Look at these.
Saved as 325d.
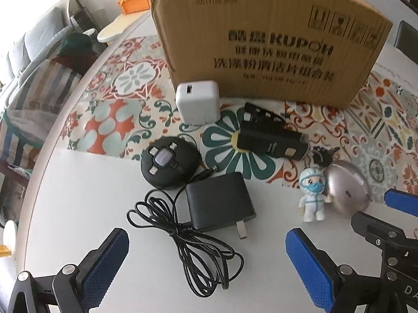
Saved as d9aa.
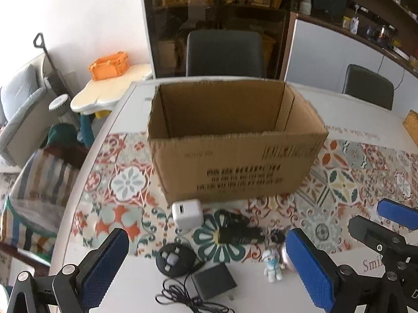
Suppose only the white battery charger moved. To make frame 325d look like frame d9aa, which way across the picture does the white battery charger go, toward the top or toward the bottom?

Toward the bottom.

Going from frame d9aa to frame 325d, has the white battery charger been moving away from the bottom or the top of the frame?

The bottom.

